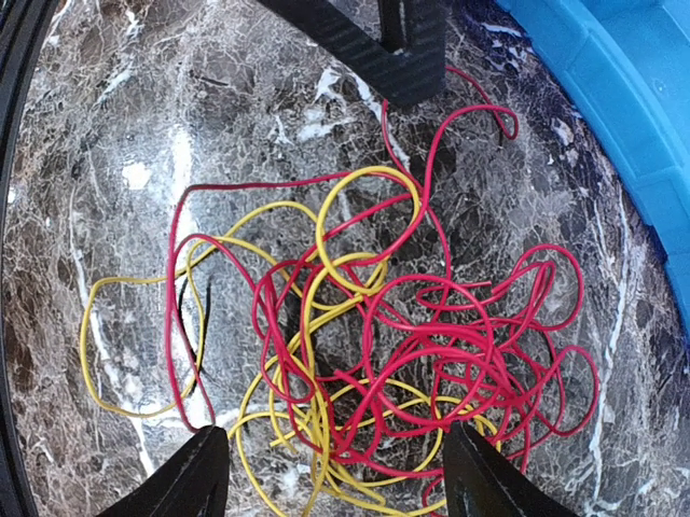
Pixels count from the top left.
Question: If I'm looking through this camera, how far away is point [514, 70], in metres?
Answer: 0.172

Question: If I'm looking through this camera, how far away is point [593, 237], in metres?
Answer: 0.160

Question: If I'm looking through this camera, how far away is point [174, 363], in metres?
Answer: 0.153

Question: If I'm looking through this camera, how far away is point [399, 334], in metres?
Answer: 0.155

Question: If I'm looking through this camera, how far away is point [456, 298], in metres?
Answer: 0.157

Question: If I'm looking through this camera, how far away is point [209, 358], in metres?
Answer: 0.154

